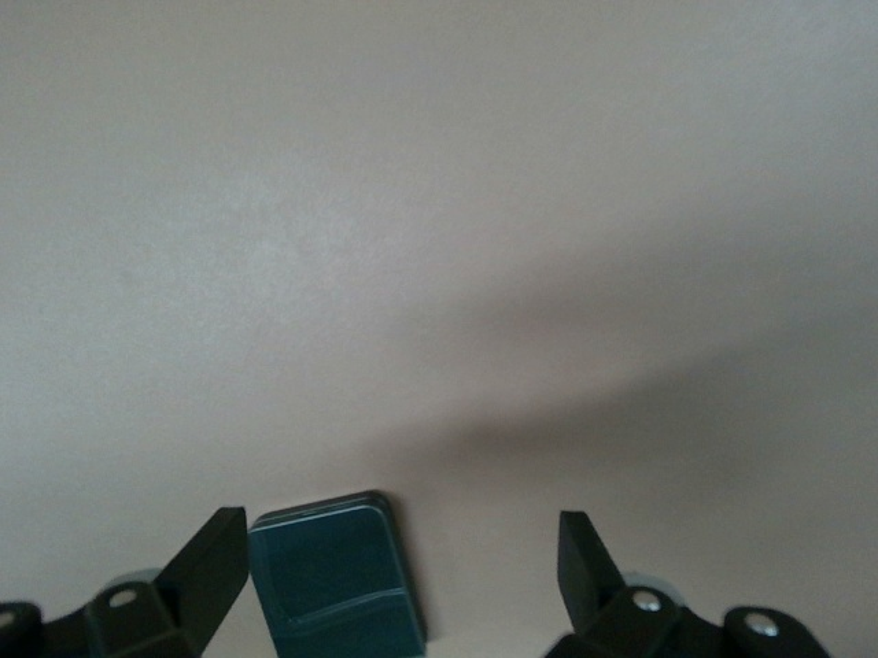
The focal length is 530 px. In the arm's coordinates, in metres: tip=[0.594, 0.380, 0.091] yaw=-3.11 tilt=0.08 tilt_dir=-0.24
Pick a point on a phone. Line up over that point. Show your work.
Phone: pixel (335, 581)
Going straight down, the gripper lands at: (432, 437)
Gap right in the picture ≈ -0.046 m
Gap up in the picture ≈ -0.067 m
Picture right, in the arm's axes = (cos(yaw), sin(yaw)) = (cos(-3.11), sin(-3.11)) = (-1.000, -0.032)
Picture up, in the arm's axes = (-sin(yaw), cos(yaw)) = (0.032, -1.000)
Move = gap right * picture right + gap up * picture up = -0.046 * (-1.000, -0.032) + (-0.067) * (0.032, -1.000) = (0.044, 0.068) m
Goal = tip + move = (0.594, 0.380) + (0.044, 0.068) = (0.638, 0.448) m
Distance to move = sqrt(0.044^2 + 0.068^2) = 0.081 m
Lined up before the move (within 0.02 m)? 0.081 >= 0.02, so no
